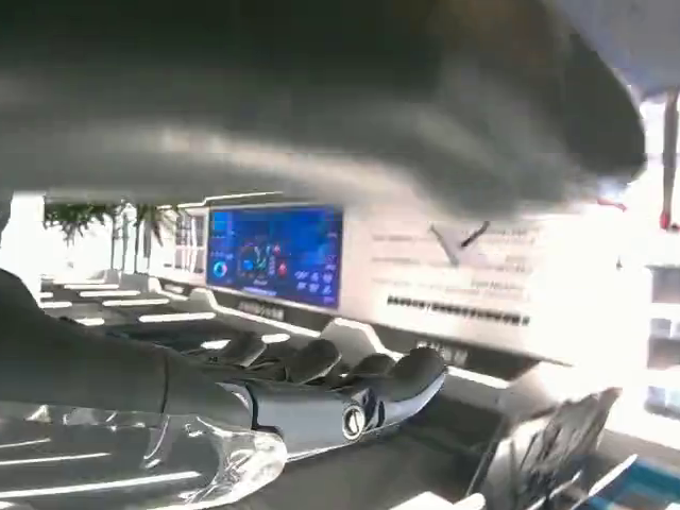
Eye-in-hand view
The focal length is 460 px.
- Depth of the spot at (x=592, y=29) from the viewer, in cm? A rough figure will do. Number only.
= 220
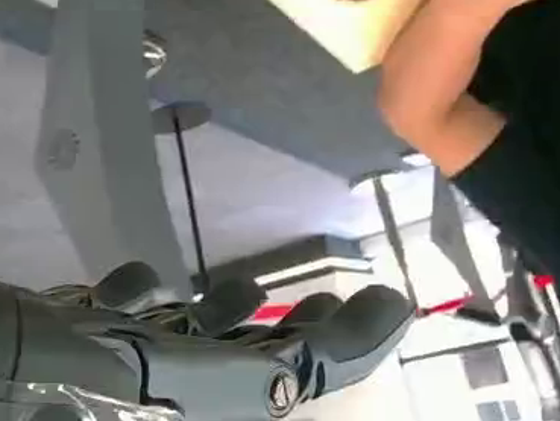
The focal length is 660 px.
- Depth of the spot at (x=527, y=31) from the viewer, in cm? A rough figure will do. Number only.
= 84
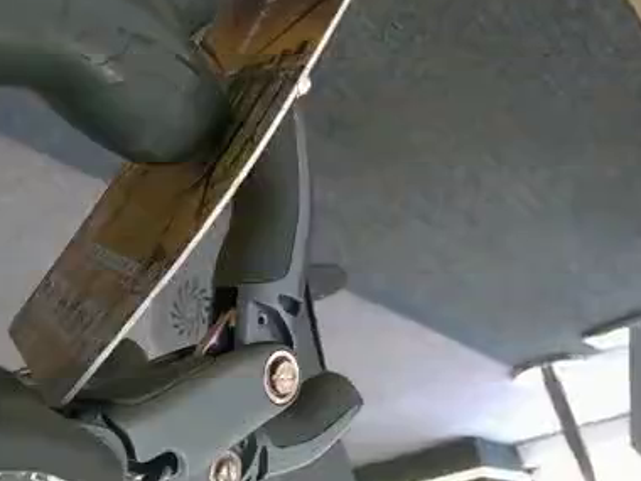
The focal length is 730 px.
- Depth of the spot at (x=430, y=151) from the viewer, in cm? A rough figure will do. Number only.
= 187
